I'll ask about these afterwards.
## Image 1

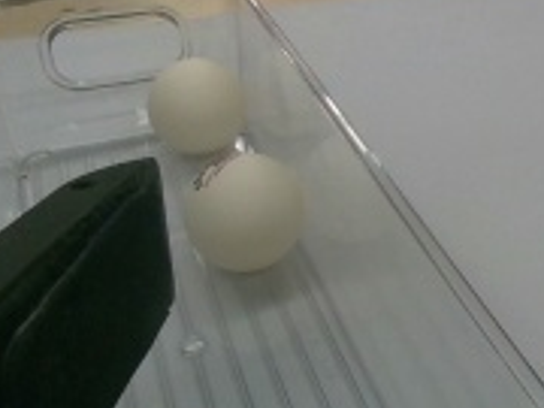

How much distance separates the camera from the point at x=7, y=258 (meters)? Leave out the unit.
0.070

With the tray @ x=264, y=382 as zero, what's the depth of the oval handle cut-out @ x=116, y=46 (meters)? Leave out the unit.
0.131

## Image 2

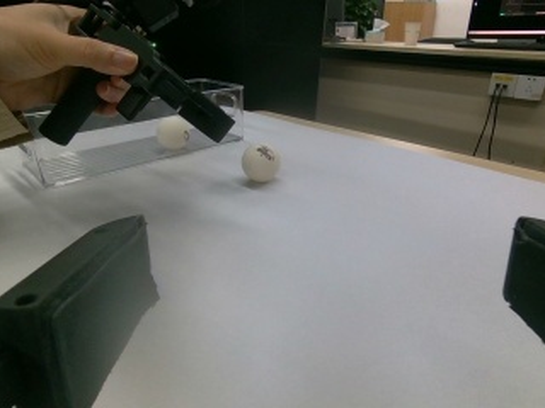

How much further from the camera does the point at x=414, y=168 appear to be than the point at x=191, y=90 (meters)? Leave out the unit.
0.132

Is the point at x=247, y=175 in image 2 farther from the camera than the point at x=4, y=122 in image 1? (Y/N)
Y.

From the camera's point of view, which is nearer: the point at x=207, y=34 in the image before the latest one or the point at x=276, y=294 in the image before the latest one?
point at x=276, y=294 in the image before the latest one

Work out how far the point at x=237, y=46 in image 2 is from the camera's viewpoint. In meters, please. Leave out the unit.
1.081

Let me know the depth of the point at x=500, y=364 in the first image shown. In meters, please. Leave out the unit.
0.205

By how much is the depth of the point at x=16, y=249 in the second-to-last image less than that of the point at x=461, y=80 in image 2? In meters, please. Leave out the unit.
1.327

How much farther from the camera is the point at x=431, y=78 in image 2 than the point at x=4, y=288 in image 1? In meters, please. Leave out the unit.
1.407

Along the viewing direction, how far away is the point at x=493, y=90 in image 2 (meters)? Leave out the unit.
1.295

